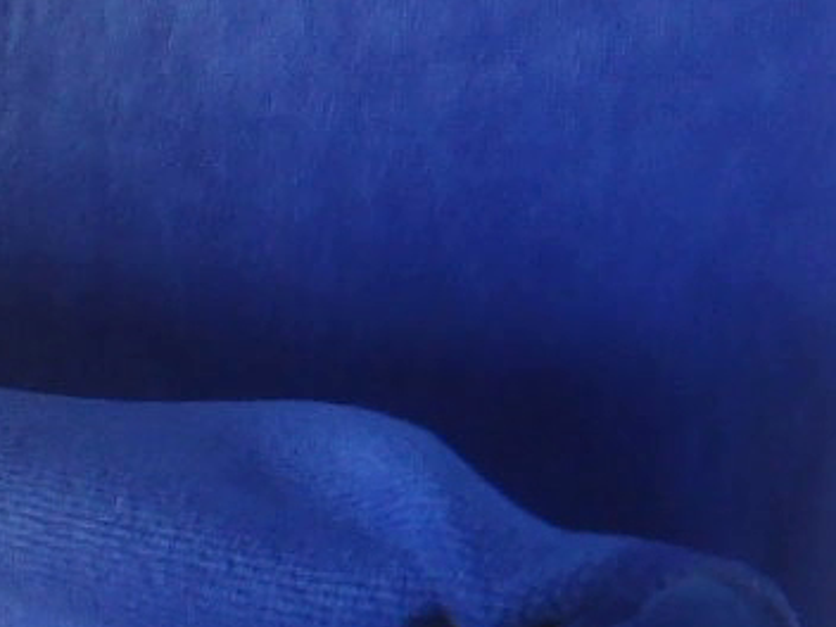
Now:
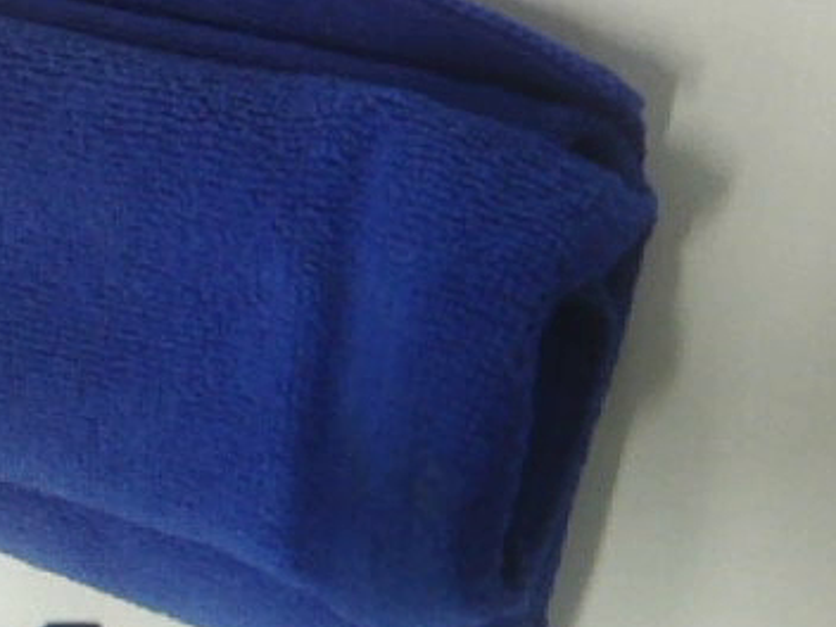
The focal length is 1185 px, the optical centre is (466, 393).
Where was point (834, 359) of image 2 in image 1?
out of view
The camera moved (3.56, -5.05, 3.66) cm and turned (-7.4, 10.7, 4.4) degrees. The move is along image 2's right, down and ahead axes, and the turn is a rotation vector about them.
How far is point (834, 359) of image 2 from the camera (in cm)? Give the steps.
Same point in image 1: out of view, so can't triangulate
Depth ≈ 15.2 cm
